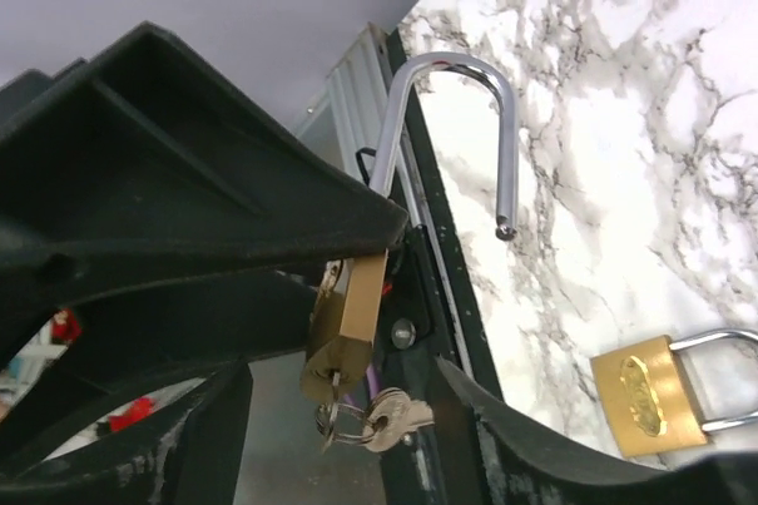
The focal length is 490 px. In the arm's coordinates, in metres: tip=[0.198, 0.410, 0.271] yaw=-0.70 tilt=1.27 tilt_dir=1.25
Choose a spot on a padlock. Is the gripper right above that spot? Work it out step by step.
Padlock: pixel (650, 406)
Spot straight below the gripper: (340, 368)
Offset right in the picture ≈ -0.002 m
Offset up in the picture ≈ -0.012 m
Picture right, in the arm's axes = (cos(yaw), sin(yaw)) = (cos(-0.70), sin(-0.70)) = (0.765, -0.644)
Picture up, in the arm's axes = (-sin(yaw), cos(yaw)) = (0.644, 0.765)
Move = offset right × picture right + offset up × picture up = -0.002 × (0.765, -0.644) + (-0.012) × (0.644, 0.765) = (-0.009, -0.008) m
New position = tip + move = (0.198, 0.410) + (-0.009, -0.008) = (0.189, 0.402) m
Distance to move = √((-0.009)² + (-0.008)²) = 0.012 m
Lined up (within 0.02 m)? 0.012 < 0.02, so yes
